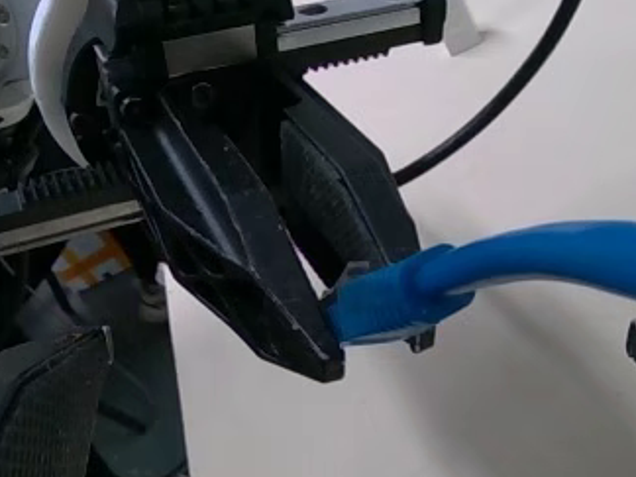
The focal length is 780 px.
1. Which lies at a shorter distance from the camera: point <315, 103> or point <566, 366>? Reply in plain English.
Point <315, 103> is the nearer one.
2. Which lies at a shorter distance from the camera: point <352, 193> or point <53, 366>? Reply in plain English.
Point <53, 366> is the nearer one.
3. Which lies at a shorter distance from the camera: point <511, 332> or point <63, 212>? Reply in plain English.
Point <63, 212> is the nearer one.
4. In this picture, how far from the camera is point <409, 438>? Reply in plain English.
Around 27.4 centimetres.
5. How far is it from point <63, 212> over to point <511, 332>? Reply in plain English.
Straight line: 17.3 centimetres.
